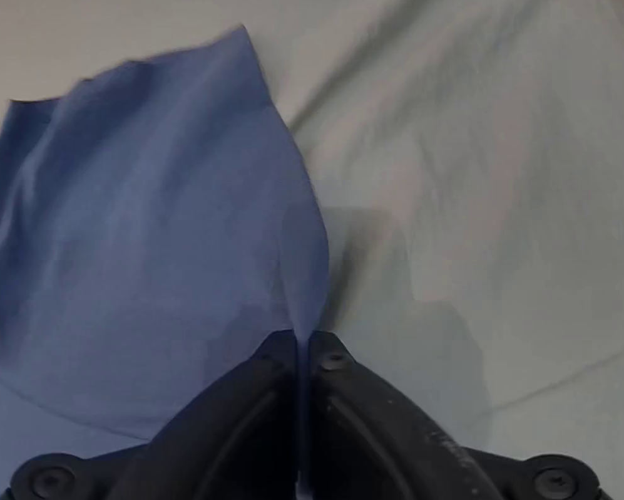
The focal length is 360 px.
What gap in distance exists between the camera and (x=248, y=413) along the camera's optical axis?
0.071 meters

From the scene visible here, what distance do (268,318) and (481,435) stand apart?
0.324 feet

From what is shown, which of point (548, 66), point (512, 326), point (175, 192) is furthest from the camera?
point (548, 66)

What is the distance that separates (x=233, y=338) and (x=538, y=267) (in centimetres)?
13.5

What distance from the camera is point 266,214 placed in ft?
0.500

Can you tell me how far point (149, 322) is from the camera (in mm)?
140

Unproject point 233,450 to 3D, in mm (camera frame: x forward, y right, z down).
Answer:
(61, -15, 39)

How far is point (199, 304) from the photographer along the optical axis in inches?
5.58

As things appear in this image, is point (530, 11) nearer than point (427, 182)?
No

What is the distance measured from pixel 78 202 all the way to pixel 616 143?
1.032 feet

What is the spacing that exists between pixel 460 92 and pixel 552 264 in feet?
0.339

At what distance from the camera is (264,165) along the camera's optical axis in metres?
0.161

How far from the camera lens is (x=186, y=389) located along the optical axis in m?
0.131

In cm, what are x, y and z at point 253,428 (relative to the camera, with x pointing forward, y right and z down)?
(6.9, -1.2, 3.8)

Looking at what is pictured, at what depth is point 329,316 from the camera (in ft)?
0.460

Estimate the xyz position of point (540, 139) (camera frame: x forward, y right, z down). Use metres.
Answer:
(0.162, 0.126, -0.055)

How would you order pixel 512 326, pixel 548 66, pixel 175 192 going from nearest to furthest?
pixel 512 326 < pixel 175 192 < pixel 548 66

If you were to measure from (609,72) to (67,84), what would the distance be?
38.9 centimetres

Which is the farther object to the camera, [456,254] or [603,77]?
[603,77]

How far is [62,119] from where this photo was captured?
0.536 ft

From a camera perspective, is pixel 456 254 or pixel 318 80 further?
pixel 318 80

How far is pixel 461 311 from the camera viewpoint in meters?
0.139
